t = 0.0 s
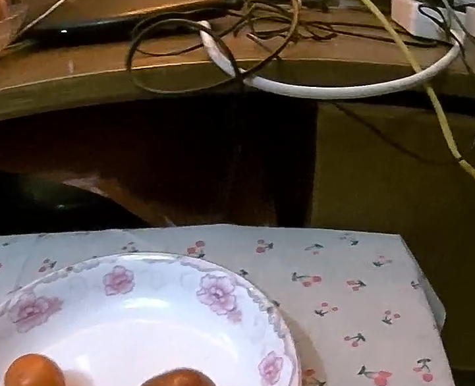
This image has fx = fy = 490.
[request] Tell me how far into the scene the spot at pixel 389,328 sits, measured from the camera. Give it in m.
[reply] About 0.268 m
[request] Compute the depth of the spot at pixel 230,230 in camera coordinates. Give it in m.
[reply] About 0.350 m
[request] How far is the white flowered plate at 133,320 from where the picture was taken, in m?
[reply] About 0.269 m
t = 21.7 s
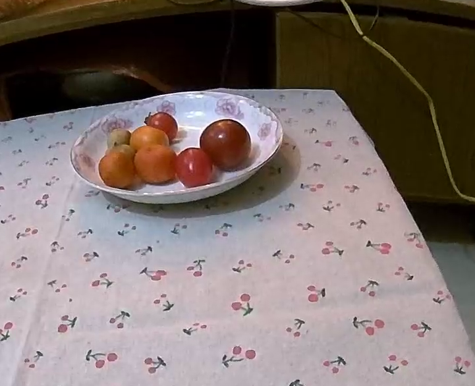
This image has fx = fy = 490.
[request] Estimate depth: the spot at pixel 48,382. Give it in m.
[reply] About 0.245 m
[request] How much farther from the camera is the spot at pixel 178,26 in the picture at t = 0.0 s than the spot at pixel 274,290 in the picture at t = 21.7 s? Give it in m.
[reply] 0.064 m
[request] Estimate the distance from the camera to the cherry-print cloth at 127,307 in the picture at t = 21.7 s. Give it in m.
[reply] About 0.293 m
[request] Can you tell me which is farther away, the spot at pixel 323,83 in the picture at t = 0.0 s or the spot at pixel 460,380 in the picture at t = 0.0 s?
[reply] The spot at pixel 460,380 in the picture at t = 0.0 s
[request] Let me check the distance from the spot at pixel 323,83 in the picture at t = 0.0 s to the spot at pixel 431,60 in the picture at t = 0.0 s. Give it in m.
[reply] About 0.093 m
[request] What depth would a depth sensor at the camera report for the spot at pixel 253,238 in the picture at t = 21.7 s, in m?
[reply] About 0.343 m
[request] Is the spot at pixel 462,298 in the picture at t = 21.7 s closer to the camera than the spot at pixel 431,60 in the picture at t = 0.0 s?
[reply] No
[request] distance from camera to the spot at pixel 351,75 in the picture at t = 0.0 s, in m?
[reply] About 0.304 m
